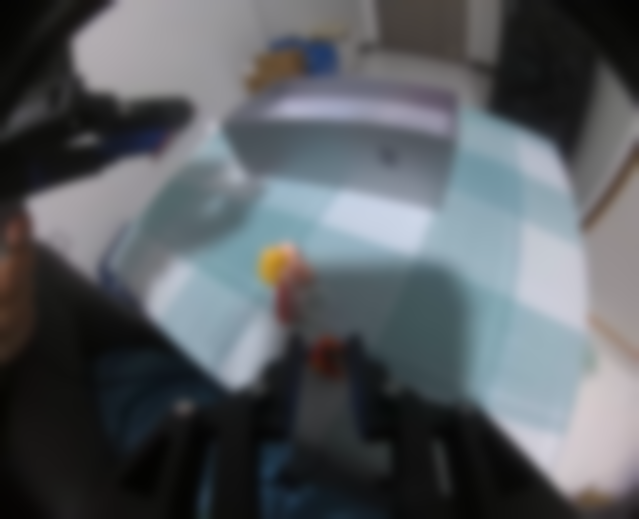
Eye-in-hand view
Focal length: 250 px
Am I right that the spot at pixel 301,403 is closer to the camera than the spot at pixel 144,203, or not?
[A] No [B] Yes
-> B
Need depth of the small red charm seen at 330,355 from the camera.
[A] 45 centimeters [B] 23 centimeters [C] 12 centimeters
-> C
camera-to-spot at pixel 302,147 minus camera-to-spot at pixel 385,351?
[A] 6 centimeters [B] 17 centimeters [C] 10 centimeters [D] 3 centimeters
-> D
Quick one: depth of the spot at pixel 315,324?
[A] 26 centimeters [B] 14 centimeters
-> B
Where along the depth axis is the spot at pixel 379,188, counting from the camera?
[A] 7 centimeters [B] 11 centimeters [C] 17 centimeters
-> C
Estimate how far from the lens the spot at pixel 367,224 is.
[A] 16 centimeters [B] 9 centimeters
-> A
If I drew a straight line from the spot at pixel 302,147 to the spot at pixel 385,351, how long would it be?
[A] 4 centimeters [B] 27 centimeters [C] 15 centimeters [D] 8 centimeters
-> C
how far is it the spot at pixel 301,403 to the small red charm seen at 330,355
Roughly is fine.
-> 3 centimeters
